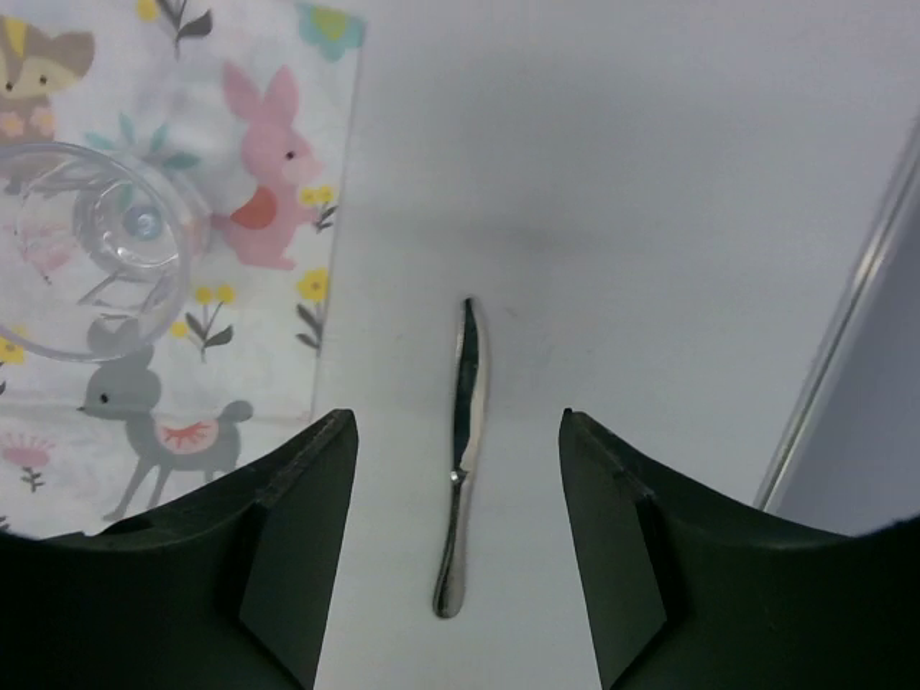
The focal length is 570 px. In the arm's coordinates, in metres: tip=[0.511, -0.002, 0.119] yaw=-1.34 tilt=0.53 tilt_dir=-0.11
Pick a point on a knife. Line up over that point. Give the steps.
Knife: pixel (470, 388)
Spot straight below the gripper: (408, 302)
Offset right in the picture ≈ 0.029 m
Offset up in the picture ≈ -0.046 m
Picture right, in the arm's axes = (cos(yaw), sin(yaw)) = (cos(-1.34), sin(-1.34)) = (0.229, -0.973)
Picture up, in the arm's axes = (-sin(yaw), cos(yaw)) = (0.973, 0.229)
Move = offset right · picture right + offset up · picture up = 0.029 · (0.229, -0.973) + (-0.046) · (0.973, 0.229) = (-0.038, -0.039) m
Target = tip + move = (0.511, -0.002) + (-0.038, -0.039) = (0.473, -0.041) m
Length of the move = √((-0.038)² + (-0.039)²) = 0.054 m
Lined up already (within 0.02 m)? 0.054 ≥ 0.02, so no
